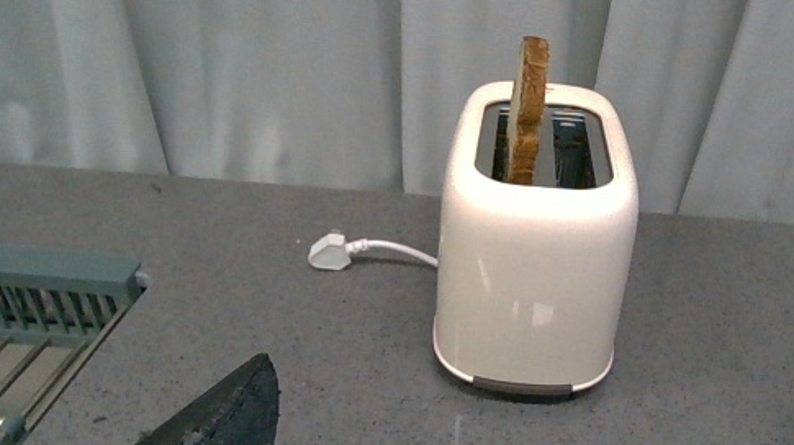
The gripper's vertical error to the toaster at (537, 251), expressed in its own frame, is 13.1 cm down.
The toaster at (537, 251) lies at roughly 40.5 cm from the camera.
